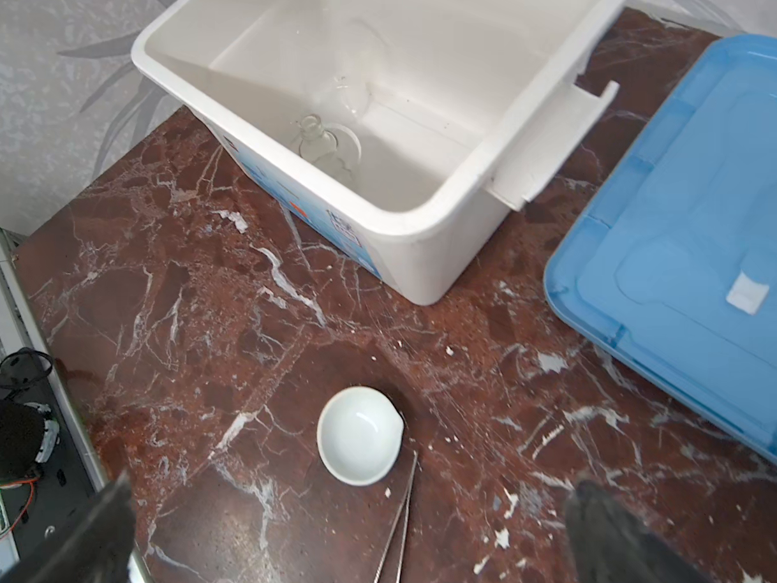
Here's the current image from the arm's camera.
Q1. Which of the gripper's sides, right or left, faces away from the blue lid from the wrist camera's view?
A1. left

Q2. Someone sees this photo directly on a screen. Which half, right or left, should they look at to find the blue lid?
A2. right

